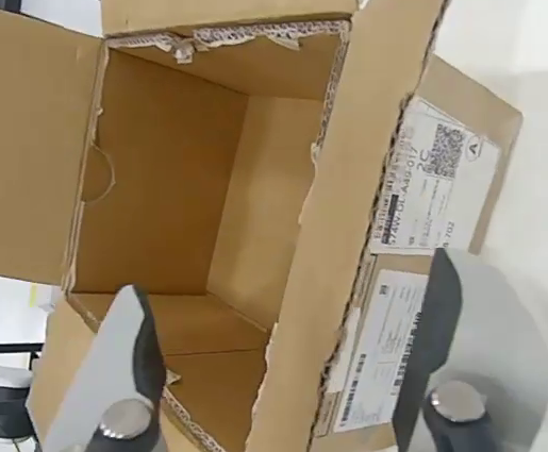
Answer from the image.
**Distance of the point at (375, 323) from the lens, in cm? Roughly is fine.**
29 centimetres from the camera.

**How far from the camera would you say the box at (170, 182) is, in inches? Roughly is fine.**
About 21 inches.

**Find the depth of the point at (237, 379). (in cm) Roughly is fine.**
Its depth is about 39 centimetres.

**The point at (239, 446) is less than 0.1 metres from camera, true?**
no

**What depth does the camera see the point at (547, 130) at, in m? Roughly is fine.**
The depth is 0.31 metres.

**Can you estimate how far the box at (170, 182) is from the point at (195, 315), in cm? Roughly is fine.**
Close to 14 centimetres.

